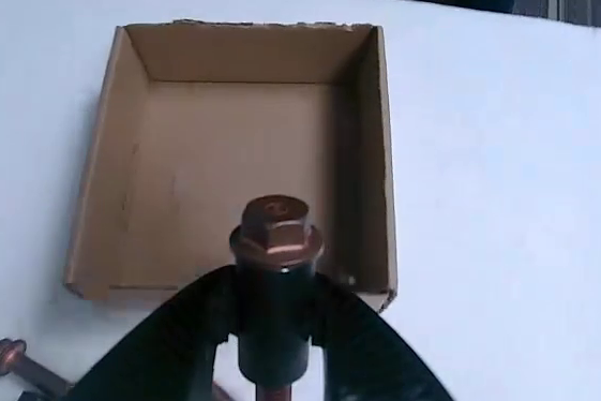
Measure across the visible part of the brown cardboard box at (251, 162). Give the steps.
Real size: about 15.1 cm
Edge pixels: (88, 158), (390, 167)
Apparent size = sqrt((390 - 88)^2 + (167 - 158)^2) = 302 px
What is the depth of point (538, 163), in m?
0.293
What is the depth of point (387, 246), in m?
0.218
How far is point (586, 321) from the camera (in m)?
0.256
